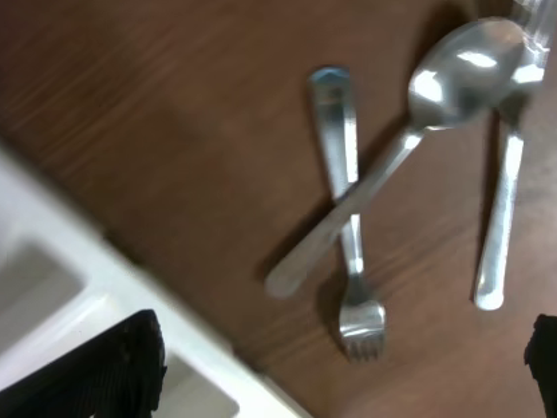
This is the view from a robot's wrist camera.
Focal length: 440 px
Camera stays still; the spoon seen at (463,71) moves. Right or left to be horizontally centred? Left.
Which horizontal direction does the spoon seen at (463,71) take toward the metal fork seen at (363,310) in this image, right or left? Left.
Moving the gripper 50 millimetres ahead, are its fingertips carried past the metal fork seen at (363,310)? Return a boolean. False
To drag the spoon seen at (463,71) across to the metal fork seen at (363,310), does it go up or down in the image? Down.
